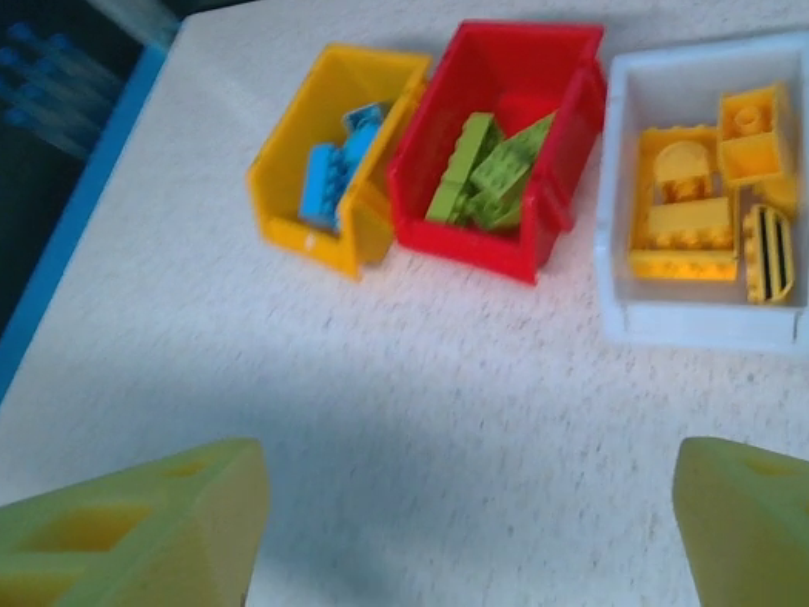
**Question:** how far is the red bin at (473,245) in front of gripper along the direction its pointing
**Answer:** approx. 313 mm

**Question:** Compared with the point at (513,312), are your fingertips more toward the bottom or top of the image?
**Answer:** bottom

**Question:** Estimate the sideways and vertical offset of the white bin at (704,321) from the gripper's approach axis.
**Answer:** right: 136 mm, down: 118 mm

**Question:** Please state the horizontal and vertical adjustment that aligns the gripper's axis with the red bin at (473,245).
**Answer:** right: 7 mm, down: 118 mm

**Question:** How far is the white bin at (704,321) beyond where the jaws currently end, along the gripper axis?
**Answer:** approx. 219 mm

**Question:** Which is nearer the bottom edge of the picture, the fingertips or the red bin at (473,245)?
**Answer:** the fingertips

